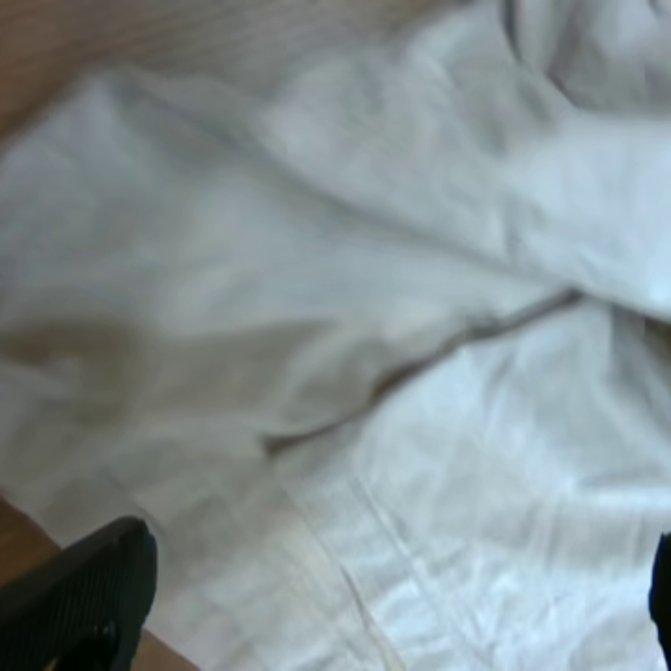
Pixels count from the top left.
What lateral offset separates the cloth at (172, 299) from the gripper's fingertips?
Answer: 3.2 in left
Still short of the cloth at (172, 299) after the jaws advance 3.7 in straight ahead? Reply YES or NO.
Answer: YES
